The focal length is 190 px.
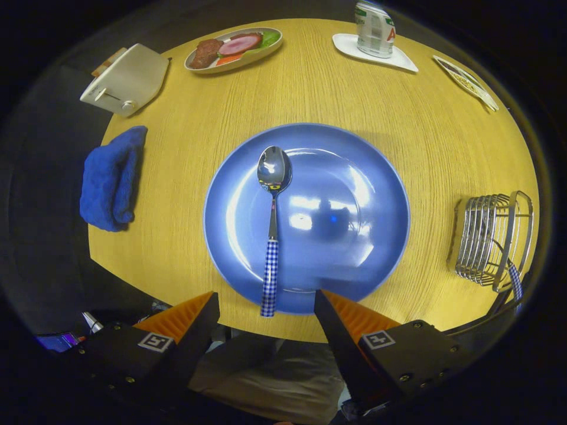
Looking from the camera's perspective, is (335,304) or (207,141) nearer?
(335,304)

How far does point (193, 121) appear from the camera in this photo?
0.795 feet

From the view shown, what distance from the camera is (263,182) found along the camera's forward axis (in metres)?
0.200

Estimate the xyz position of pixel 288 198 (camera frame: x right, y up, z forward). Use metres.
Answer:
(0.005, 0.017, 0.202)

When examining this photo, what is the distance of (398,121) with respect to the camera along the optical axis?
0.181 meters

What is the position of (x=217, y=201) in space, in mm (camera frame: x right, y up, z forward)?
(-71, 14, 200)

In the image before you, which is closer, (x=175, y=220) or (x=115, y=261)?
(x=175, y=220)

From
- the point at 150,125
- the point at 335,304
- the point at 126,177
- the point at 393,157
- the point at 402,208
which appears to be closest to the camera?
the point at 335,304

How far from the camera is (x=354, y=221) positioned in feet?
0.616

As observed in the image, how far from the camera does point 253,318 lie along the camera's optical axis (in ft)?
0.703

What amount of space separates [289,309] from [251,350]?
302mm

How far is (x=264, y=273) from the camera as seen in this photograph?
0.176 meters

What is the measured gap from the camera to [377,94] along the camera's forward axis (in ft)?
0.608

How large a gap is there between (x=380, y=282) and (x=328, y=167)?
0.462 ft

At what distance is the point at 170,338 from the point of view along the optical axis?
6.0 cm

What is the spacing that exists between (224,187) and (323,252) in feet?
0.433

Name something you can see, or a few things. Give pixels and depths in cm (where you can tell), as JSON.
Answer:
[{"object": "wire cutlery holder", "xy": [488, 239]}, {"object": "blue-checked handle", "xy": [515, 283]}, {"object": "blue plate", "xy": [352, 177], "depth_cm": 18.8}, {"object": "folded blue cloth", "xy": [112, 178], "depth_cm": 20.8}, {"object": "white toaster", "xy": [127, 80]}, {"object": "small patterned dish", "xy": [466, 82]}]

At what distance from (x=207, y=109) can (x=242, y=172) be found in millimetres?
150
